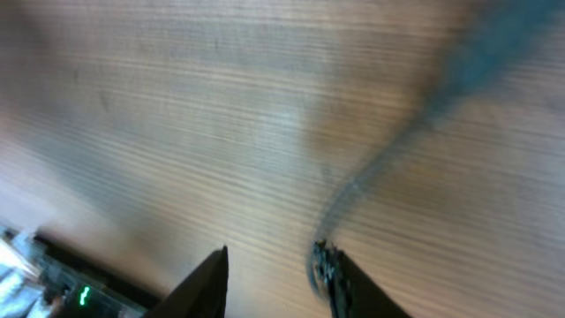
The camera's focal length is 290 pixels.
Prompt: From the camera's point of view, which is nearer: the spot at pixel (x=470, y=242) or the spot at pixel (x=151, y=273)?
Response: The spot at pixel (x=470, y=242) is the nearer one.

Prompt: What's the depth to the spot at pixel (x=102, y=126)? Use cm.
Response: Around 16.0 cm.

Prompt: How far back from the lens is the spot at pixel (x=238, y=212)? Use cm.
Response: Depth: 15.3 cm.

